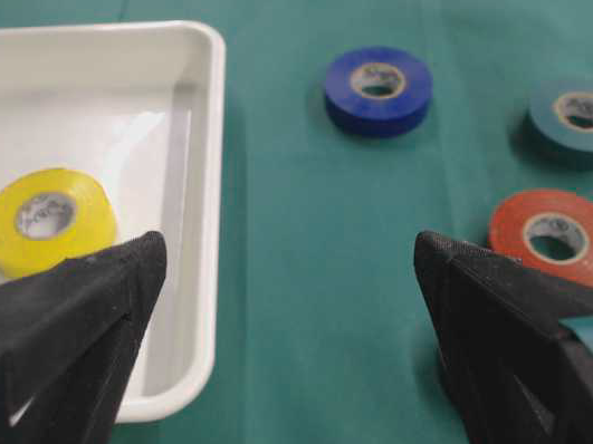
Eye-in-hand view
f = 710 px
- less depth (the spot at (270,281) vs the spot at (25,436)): spot at (25,436)
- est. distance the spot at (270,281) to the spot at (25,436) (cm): 32
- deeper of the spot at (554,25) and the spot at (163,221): spot at (554,25)
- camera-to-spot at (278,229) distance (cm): 44
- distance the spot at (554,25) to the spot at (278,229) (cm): 29
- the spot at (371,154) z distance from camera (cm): 47
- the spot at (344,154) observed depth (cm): 48
